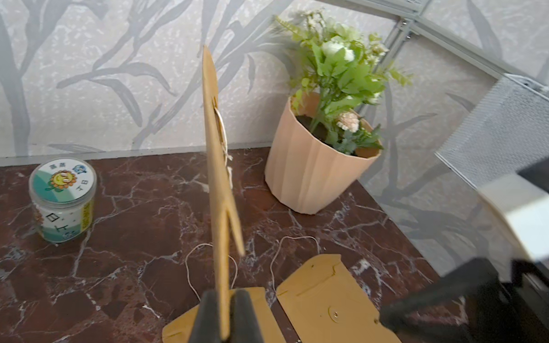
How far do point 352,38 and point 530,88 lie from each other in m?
0.33

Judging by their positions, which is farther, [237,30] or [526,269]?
[237,30]

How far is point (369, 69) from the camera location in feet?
1.85

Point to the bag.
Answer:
(218, 192)

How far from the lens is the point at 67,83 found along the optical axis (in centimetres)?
45.9

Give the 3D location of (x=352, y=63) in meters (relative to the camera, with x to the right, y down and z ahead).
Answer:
(0.136, -0.182, 0.556)

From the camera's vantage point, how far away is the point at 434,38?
2.421 ft

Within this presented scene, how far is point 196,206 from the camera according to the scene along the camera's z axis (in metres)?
0.58

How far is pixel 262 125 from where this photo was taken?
79.2 centimetres

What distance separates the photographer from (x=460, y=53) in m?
0.71

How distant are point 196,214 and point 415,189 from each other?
569mm

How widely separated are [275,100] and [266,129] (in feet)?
0.26

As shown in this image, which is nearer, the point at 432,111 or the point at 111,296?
the point at 111,296

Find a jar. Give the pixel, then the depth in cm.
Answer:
(62, 199), 37.7 cm

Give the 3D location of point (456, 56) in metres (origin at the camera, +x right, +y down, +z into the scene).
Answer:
(0.399, -0.246, 0.730)

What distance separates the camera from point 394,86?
33.43 inches

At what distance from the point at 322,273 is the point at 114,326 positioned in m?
0.36

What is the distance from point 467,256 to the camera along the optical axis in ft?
2.55

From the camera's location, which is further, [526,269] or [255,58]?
[255,58]
